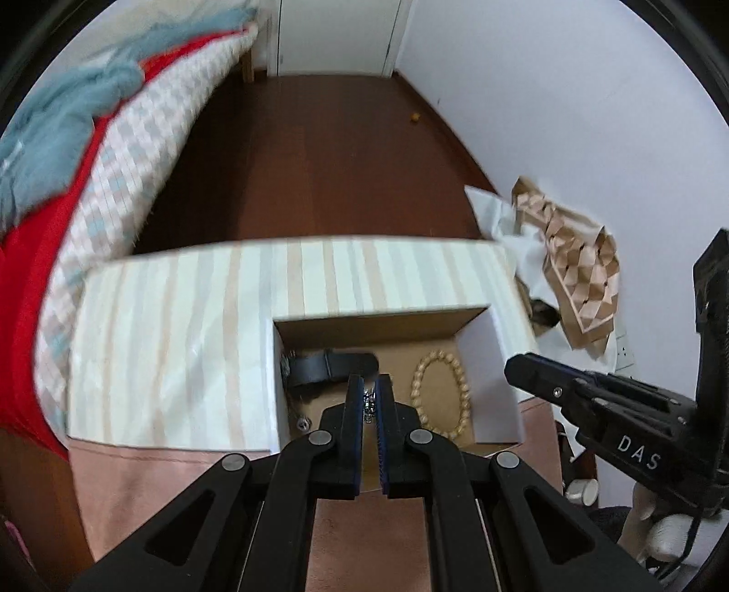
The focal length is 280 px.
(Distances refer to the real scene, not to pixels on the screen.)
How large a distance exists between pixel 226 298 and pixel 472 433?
26.8 cm

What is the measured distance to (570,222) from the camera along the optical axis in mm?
626

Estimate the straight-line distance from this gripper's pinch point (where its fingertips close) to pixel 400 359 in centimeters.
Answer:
12.7

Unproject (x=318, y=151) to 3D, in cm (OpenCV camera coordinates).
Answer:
(-19.8, -65.0, 101.0)

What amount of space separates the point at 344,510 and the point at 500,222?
763 millimetres

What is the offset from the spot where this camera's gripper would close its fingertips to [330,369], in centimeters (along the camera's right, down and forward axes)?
(-2.5, 0.8, 6.2)

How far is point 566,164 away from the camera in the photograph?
2.005 feet

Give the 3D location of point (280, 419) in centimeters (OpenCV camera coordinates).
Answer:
(-5.7, 7.3, 16.9)

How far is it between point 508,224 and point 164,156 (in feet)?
2.820

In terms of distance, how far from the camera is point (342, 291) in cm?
27.4

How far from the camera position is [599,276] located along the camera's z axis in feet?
1.701

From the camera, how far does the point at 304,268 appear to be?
0.276m

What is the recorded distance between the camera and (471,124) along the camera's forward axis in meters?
1.005

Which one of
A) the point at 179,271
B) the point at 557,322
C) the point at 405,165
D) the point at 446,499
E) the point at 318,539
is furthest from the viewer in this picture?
the point at 405,165

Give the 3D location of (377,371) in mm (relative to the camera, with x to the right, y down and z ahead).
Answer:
(9, 51, 222)

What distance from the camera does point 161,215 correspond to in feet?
2.490

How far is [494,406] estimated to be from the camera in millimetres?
207

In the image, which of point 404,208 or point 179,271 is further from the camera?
point 404,208

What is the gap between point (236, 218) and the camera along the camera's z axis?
0.806 metres

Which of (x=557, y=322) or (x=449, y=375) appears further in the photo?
(x=557, y=322)

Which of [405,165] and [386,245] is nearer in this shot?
[386,245]

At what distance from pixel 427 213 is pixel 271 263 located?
807 millimetres

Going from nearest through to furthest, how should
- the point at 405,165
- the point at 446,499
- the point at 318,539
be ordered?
the point at 446,499 → the point at 318,539 → the point at 405,165

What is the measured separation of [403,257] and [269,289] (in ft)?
0.483

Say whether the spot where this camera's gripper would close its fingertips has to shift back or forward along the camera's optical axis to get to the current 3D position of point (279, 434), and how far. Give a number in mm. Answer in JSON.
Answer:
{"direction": "forward", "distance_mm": 25}

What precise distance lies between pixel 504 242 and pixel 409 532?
0.678 metres

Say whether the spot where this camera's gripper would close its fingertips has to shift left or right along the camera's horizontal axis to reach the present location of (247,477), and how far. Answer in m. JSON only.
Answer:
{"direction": "left", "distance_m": 0.032}
